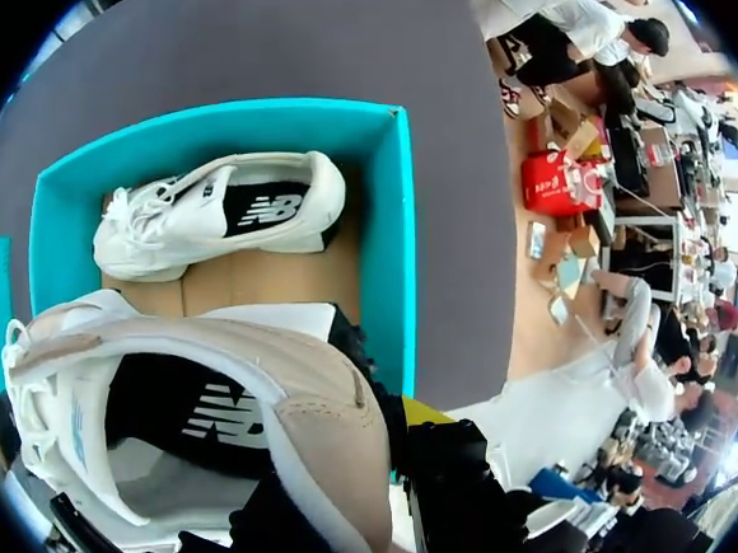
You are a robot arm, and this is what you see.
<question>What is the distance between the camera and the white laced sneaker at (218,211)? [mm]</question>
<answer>Looks like 165 mm.</answer>
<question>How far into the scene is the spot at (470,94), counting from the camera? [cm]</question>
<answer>Looks like 33.2 cm.</answer>
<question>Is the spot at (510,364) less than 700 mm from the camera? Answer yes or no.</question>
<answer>no</answer>
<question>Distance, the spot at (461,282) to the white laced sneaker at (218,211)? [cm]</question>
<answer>Just about 29.5 cm.</answer>
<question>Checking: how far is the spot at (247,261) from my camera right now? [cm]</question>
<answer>Approximately 27.4 cm.</answer>
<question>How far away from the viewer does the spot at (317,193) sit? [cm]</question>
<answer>Close to 17.1 cm.</answer>
